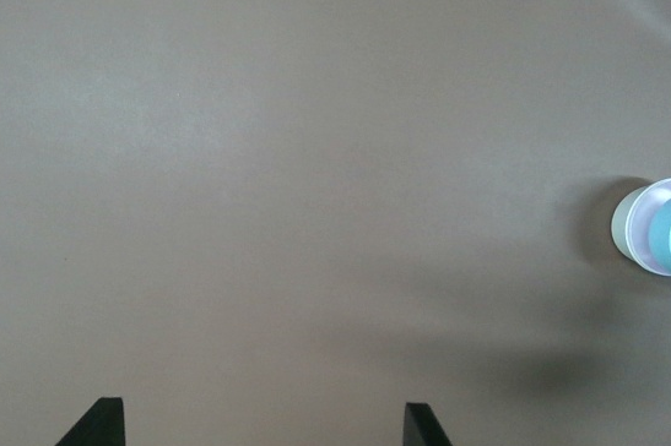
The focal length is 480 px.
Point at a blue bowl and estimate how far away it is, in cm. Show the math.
Pixel: (665, 235)
Endpoints: (666, 202), (666, 268)
Span in pixels = 268 - 202 = 66 px
Real span ≈ 8.0 cm
Distance from the camera = focal length × real span / span in pixels = 480 × 8.0 / 66 = 58.2 cm
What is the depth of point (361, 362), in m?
0.640
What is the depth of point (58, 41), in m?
0.589
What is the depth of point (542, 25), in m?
0.588
